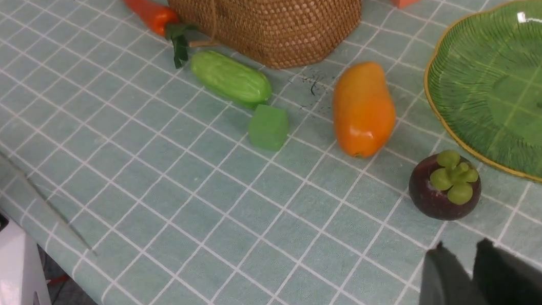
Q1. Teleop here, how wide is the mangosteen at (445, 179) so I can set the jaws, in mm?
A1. 64 millimetres

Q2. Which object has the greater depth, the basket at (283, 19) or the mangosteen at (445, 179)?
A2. The basket

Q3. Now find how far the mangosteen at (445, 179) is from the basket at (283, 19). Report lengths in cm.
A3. 24.7 centimetres

